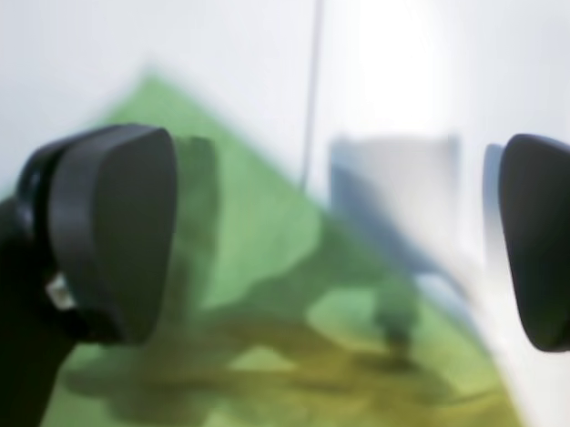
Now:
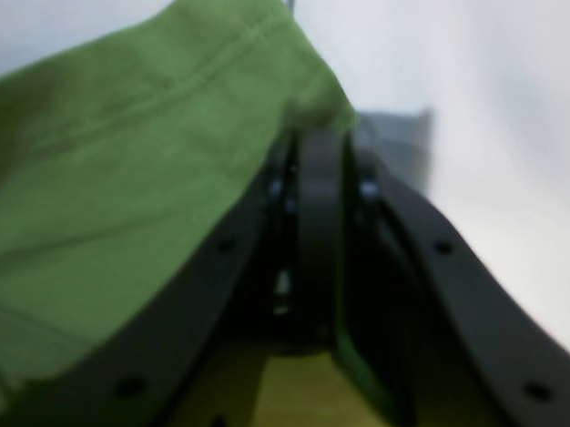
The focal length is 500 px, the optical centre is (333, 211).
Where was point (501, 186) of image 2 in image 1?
[478, 294]
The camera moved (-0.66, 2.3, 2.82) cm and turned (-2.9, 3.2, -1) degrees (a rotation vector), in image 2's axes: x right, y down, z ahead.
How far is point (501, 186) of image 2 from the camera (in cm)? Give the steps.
Match in image 1: (478, 294)
Lens distortion: small
Without the rotation = (478, 294) rotated by (2.9, -3.2, 1) degrees = (446, 269)
Parallax in y = 269 − 186 = 83 px
Pixels from centre = 269 − 211 = 58 px
Depth = (focal length × move down − pixels from centre × move ahead) / parallax = (500 × 2.3 − 58 × 2.82) / 83 = (1150 − 163.56) / 83 = 986.44 / 83 = 11.9 cm
